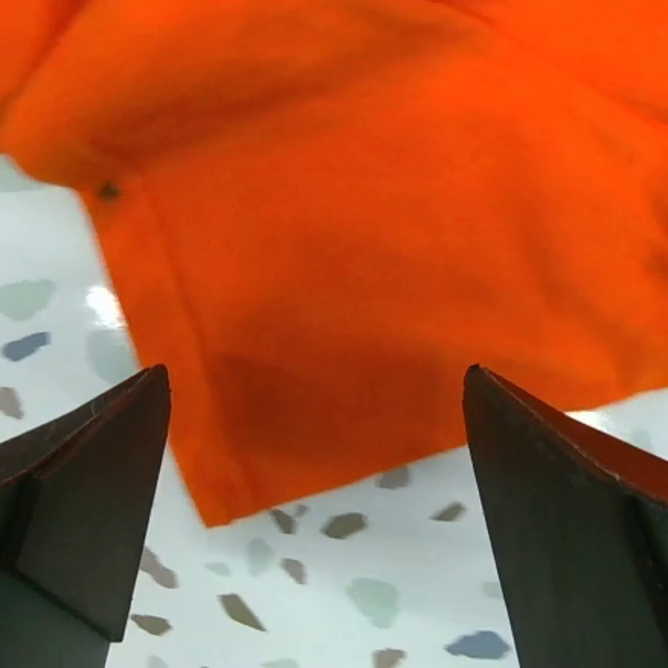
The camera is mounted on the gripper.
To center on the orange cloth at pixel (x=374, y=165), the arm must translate right.
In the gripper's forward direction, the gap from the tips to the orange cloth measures 0.049m.
